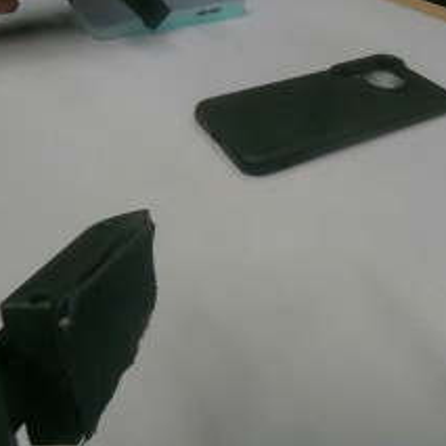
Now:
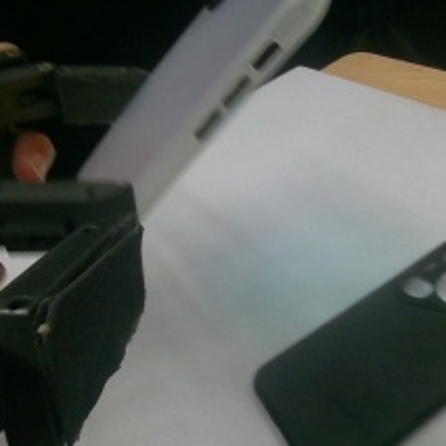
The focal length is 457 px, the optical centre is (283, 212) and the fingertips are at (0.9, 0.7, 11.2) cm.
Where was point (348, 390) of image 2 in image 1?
[280, 118]
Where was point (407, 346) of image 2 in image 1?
[333, 100]
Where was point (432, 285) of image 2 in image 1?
[361, 74]
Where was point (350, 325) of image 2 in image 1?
[288, 87]
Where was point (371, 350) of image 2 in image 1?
[303, 100]
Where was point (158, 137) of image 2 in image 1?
out of view
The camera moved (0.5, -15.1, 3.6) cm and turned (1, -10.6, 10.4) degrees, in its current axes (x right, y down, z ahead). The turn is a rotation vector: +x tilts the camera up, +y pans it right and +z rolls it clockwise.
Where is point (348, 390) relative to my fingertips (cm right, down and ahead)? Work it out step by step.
In image 1: (280, 118)
Lens distortion: small
Corrected for the turn = (280, 118) rotated by (-1, 10.6, -10.4) degrees = (348, 120)
Disparity in y = 120 - 390 = -270 px
Pixels from centre = 120 - 212 = -92 px
Depth = (focal length * move down - pixels from centre * move ahead) / disparity = (457 * (-15.1) - (-92) * 3.6) / (-270) = (-6900.7 - (-331.2)) / (-270) = -6569.5 / (-270) = 24.3 cm
Right of the camera = (x - centre x) * depth / focal length = (348 - 283) * 24.3 / 457 = 3.5 cm
Down from the camera = (y - centre y) * depth / focal length = (390 - 212) * 24.3 / 457 = 9.5 cm
From the fingertips = (right, down, depth) - fingertips = (3.5, 9.5, 24.3) - (0.9, 0.7, 11.2) = (2.6, 8.8, 13.1) cm
Between the fingers? no
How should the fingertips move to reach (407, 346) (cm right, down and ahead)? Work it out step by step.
In image 1: (333, 100)
Lens distortion: small
Corrected for the turn = (333, 100) rotated by (-1, 10.6, -10.4) degrees = (399, 90)
Disparity in y = 90 - 346 = -256 px
Pixels from centre = 90 - 212 = -122 px
Depth = (focal length * move down - pixels from centre * move ahead) / disparity = (457 * (-15.1) - (-122) * 3.6) / (-256) = (-6900.7 - (-439.2)) / (-256) = -6461.5 / (-256) = 25.2 cm
Right of the camera = (x - centre x) * depth / focal length = (407 - 283) * 25.2 / 457 = 6.8 cm
Down from the camera = (y - centre y) * depth / focal length = (346 - 212) * 25.2 / 457 = 7.4 cm
From the fingertips = (right, down, depth) - fingertips = (6.8, 7.4, 25.2) - (0.9, 0.7, 11.2) = (5.9, 6.7, 14.0) cm
Between the fingers? no
